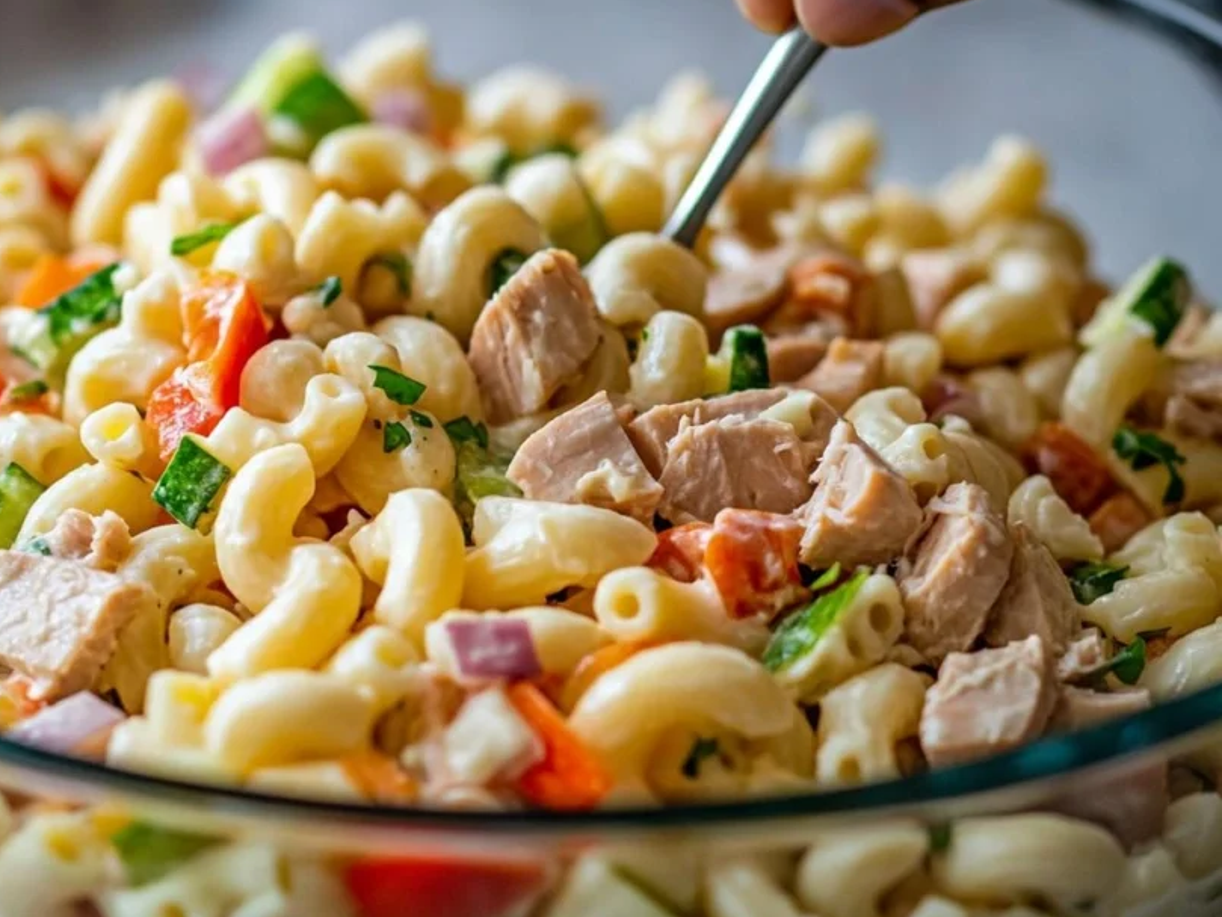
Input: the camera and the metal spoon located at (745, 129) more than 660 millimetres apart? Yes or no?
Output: no
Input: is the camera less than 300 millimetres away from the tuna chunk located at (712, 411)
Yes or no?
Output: no
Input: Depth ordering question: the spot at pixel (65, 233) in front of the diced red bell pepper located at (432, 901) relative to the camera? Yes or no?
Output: no
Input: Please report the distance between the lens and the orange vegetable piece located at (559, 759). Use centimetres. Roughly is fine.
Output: 35 centimetres
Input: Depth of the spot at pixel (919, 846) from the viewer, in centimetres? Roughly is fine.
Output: 34 centimetres
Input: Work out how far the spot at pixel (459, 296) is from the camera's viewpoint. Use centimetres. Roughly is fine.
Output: 43 centimetres
